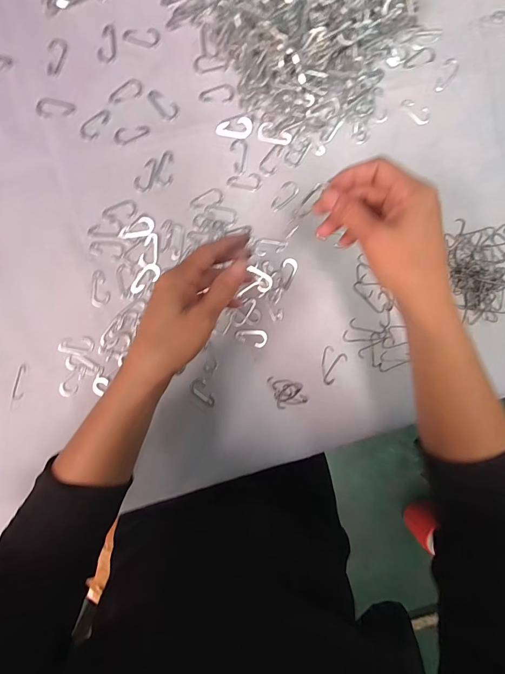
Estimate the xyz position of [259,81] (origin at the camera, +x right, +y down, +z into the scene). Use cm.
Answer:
(0.8, -27.2, 37.2)

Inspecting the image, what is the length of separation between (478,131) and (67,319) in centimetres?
51.0

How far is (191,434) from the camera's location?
1.325ft

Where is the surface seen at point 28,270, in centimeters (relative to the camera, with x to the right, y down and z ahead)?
(-24.1, -7.2, 37.6)

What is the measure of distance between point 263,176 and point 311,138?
68 millimetres

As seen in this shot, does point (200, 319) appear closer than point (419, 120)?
Yes

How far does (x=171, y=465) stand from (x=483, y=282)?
1.388ft

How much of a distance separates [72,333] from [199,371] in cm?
14.6

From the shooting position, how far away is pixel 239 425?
40.9cm

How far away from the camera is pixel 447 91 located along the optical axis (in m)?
0.395

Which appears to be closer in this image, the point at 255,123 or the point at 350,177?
the point at 350,177

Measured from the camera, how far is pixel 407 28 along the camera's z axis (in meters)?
0.384

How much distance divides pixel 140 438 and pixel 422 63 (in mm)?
495

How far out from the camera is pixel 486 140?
1.310 ft

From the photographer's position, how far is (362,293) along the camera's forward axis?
1.324 ft

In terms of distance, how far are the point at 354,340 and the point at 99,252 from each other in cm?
30.6

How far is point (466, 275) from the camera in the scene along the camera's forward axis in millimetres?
410

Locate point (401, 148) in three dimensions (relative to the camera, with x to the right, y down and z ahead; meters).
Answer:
(0.172, -0.217, 0.400)

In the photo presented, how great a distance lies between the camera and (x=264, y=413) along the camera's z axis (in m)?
0.408

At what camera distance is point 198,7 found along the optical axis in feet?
1.216

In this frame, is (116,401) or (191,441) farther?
(191,441)
